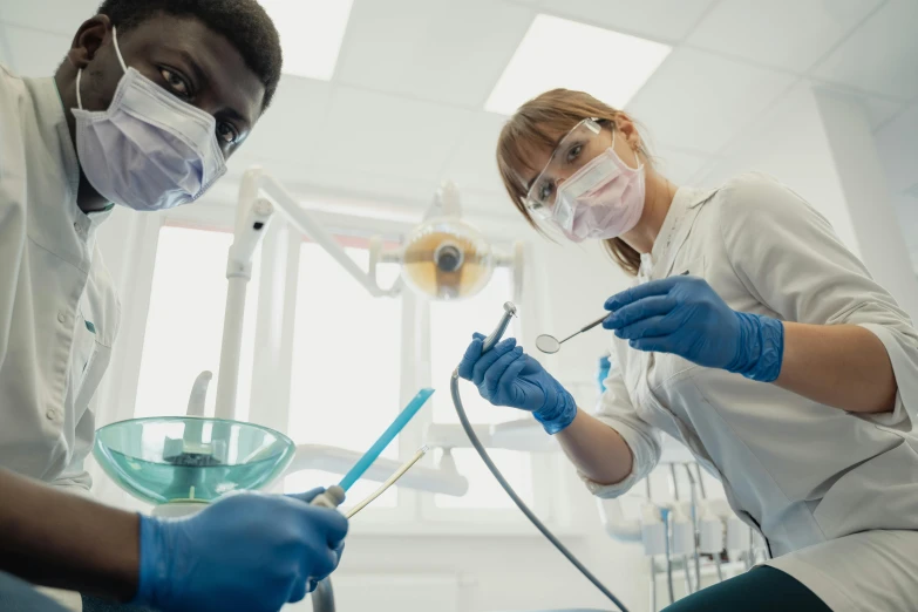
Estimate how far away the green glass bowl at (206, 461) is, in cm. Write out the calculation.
Opposite edges: (94, 458), (295, 448)
Physical size ≈ 26.1 cm
Size in the image = √((295 - 94)² + (458 - 448)²) = 201 px
Focal length ≈ 650 px
Depth = focal length × physical size / size in the image = 650 × 26.1 / 201 = 84.4 cm
